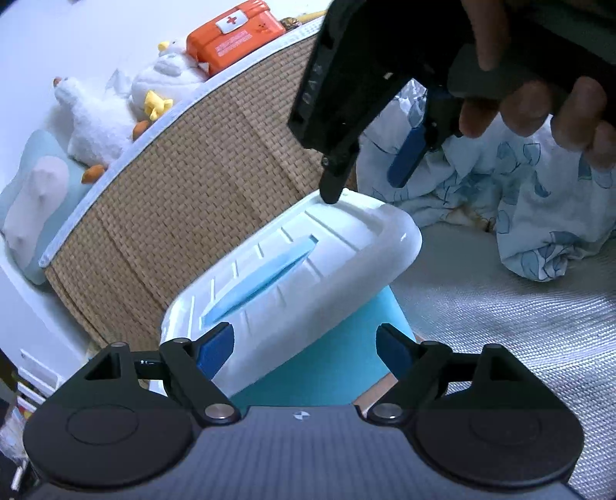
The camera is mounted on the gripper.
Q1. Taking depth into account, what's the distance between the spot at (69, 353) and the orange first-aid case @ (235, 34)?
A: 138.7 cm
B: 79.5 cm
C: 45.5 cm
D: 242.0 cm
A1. B

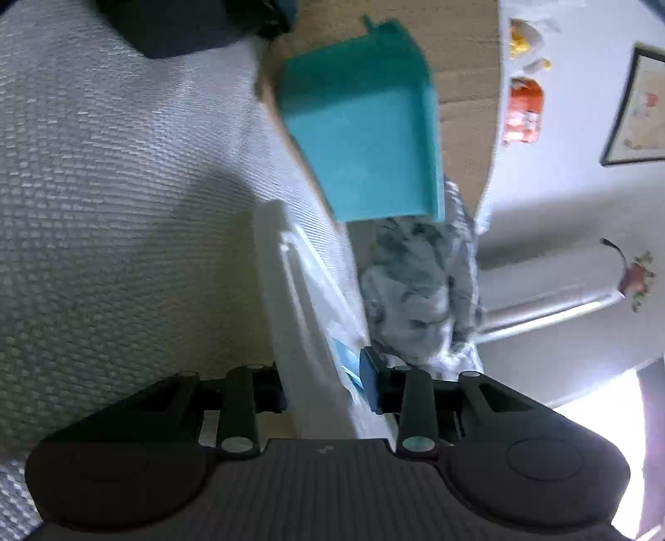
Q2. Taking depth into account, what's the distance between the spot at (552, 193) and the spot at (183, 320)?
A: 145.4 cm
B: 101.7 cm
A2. A

